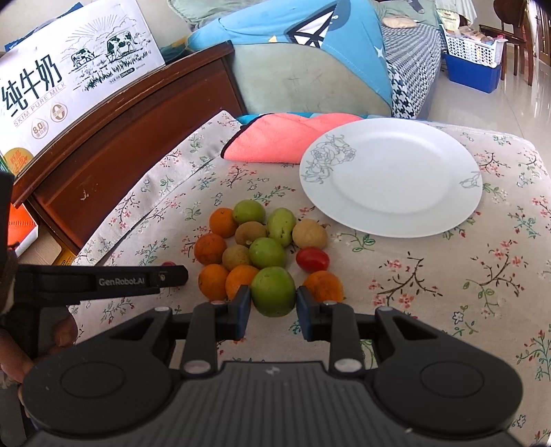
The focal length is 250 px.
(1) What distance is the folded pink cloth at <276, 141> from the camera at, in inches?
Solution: About 13.4 inches from the camera.
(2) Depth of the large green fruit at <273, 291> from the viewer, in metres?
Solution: 0.134 metres.
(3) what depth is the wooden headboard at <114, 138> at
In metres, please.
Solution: It's about 0.326 metres away.
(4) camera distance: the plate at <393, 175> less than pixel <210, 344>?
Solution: no
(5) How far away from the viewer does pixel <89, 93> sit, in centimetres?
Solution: About 29.9 centimetres.
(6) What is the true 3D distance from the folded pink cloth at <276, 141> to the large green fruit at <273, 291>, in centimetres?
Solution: It's about 26.1 centimetres.
